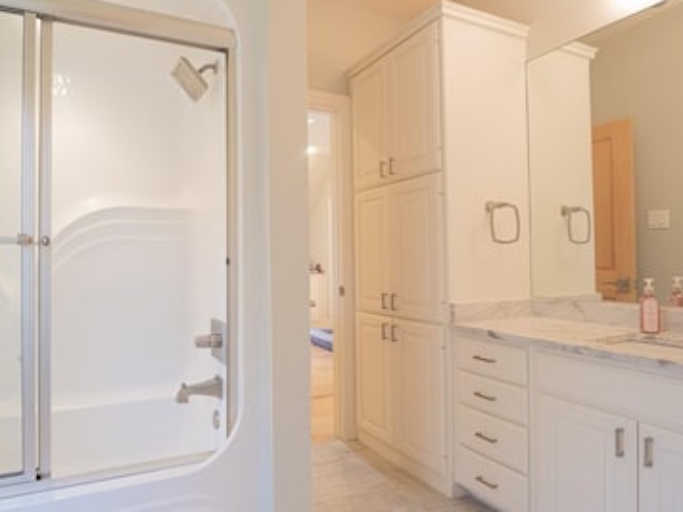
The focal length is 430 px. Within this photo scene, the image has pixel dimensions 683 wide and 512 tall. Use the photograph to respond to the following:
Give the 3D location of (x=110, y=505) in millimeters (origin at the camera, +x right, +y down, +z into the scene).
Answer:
(-722, 764, 1216)

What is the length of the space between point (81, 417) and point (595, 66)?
119 inches

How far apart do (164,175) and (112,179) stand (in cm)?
29

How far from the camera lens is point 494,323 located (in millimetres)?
2199

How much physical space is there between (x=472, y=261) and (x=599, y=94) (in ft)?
3.22

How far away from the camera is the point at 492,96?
235cm

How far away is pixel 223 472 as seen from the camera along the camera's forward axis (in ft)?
4.66

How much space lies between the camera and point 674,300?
2035mm

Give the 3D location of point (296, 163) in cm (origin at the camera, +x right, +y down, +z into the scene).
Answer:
(-19, -33, 151)

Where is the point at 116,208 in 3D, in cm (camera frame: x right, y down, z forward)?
(-127, -27, 216)

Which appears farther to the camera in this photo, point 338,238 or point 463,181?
point 338,238

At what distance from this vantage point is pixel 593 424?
1668mm

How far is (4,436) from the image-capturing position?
1.39 meters

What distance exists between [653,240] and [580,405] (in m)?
0.89

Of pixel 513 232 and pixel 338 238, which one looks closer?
pixel 513 232

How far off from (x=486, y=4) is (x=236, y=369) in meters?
2.62

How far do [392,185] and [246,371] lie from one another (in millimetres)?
1438

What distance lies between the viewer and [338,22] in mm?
2787

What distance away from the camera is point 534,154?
2.48 m

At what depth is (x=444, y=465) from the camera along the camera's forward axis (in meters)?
2.23
